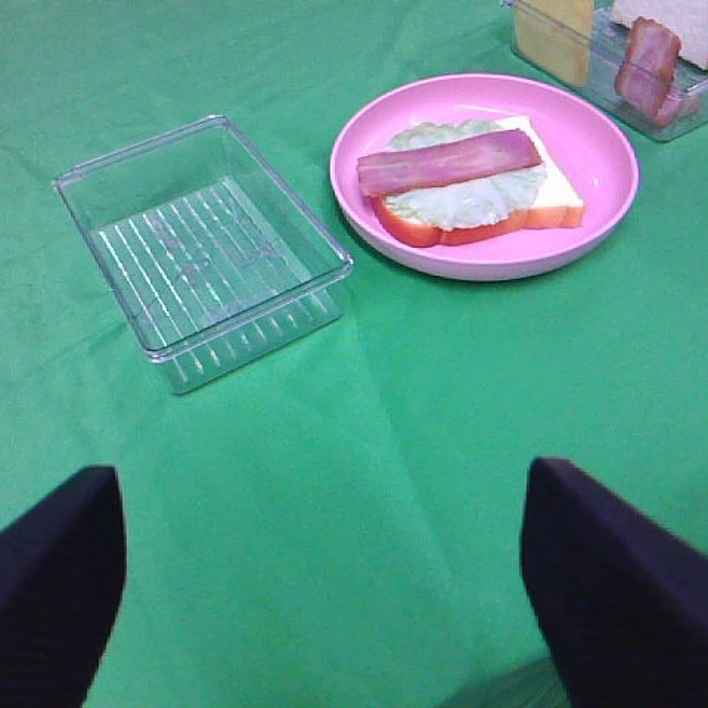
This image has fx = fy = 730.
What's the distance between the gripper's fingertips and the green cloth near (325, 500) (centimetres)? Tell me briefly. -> The green cloth near (325, 500) lies roughly 27.4 cm from the fingertips.
